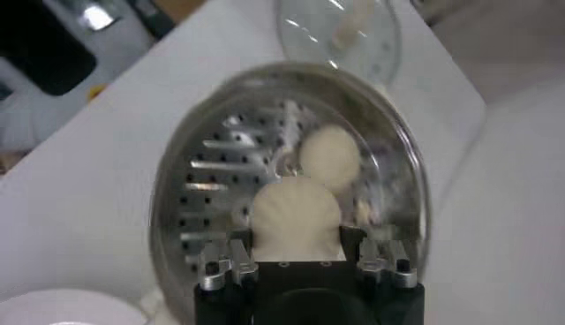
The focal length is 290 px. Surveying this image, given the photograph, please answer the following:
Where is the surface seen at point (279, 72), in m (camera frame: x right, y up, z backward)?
(-0.005, 0.091, -0.280)

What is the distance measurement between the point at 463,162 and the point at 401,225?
16.75 inches

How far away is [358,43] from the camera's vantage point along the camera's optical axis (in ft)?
1.925

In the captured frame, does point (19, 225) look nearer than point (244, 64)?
Yes

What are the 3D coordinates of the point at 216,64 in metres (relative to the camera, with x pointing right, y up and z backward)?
(-0.111, 0.170, -0.476)

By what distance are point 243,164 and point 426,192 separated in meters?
0.215

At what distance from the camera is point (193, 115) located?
0.241 m

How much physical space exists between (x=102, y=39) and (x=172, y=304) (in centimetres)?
91.1

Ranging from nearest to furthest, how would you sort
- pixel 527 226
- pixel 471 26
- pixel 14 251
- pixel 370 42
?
pixel 14 251 → pixel 527 226 → pixel 370 42 → pixel 471 26

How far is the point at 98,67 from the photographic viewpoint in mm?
848

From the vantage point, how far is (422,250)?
326mm

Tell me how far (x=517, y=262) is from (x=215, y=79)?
0.552 meters

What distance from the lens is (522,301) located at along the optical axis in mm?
402

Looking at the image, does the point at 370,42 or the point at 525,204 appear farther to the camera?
the point at 370,42

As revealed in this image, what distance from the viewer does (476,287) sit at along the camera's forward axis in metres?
0.459

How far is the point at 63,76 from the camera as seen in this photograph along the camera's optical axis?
2.629ft

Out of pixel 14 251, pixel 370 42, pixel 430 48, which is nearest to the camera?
pixel 14 251

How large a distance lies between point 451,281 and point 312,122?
380 millimetres

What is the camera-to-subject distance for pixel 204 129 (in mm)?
309

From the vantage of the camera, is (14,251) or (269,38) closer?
(14,251)

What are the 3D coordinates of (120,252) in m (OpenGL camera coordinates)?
(-0.229, -0.117, -0.402)

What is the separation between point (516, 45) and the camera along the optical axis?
2.768 ft

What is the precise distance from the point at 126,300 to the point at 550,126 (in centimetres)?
80.4
